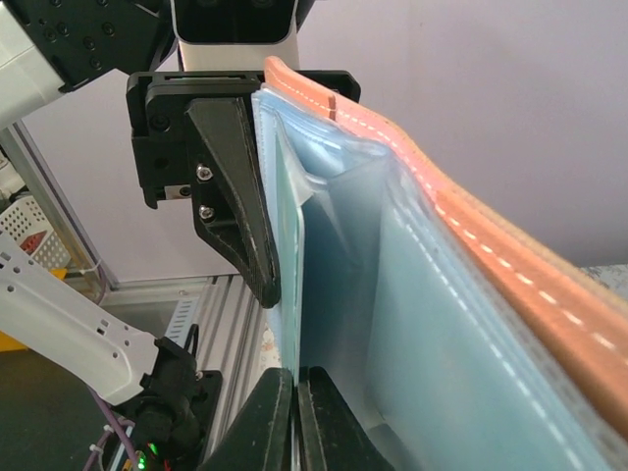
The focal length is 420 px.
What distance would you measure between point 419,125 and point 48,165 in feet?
1.867

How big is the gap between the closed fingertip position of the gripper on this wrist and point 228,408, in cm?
50.8

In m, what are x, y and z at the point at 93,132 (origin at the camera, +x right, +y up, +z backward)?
(-0.328, 0.153, -0.609)

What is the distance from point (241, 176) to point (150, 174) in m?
0.063

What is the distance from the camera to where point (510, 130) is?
22.69 inches

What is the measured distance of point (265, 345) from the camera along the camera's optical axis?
2.054 feet

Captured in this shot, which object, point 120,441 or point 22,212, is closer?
point 120,441

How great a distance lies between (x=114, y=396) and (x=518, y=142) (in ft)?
1.915

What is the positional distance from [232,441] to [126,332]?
15.90 inches

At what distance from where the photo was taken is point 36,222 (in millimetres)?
990

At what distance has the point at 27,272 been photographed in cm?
35.7

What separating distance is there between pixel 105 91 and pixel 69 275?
13.94 inches

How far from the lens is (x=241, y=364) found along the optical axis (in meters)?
0.603

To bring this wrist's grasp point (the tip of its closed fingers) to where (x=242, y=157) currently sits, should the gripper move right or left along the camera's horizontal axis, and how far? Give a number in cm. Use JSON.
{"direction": "left", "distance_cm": 2.2}

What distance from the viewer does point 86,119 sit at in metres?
0.597

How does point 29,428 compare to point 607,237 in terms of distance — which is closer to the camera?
point 29,428

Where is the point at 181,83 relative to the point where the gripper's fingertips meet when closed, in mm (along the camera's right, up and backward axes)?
(-49, 94, -68)

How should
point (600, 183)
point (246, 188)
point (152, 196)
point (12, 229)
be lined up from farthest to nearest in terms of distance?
point (12, 229)
point (600, 183)
point (152, 196)
point (246, 188)

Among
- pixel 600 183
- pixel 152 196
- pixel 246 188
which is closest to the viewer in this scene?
pixel 246 188

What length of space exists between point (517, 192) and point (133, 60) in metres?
0.567

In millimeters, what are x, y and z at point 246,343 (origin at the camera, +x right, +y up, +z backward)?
(-103, -164, -633)

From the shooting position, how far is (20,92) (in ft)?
0.776

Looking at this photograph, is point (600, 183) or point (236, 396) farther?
point (600, 183)

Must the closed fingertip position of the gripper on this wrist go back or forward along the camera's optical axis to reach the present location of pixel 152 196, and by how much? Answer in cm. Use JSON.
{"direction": "forward", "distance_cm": 9.8}

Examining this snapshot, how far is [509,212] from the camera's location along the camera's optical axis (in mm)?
650

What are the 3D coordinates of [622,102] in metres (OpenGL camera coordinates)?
(0.388, 0.168, -0.549)

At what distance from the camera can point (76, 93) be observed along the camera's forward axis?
1.890 ft
